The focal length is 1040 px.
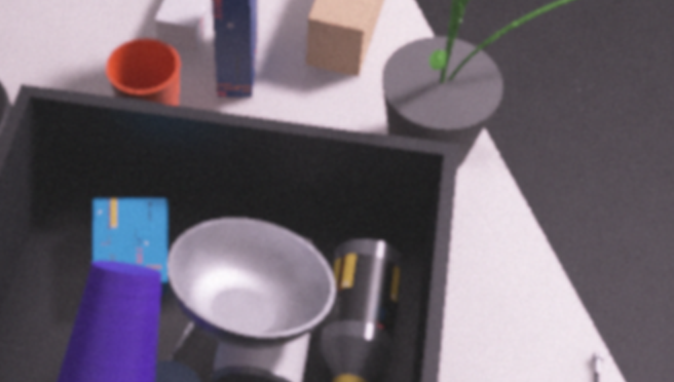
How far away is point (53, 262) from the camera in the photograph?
3.168 feet

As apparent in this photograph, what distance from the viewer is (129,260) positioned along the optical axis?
0.926m

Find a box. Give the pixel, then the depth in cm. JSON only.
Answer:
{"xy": [131, 232], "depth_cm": 93.9}

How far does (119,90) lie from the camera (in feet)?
3.129

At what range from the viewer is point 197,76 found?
1107 millimetres

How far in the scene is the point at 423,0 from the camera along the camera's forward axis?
2.179m

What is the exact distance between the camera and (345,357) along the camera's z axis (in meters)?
0.873

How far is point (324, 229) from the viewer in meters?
1.003
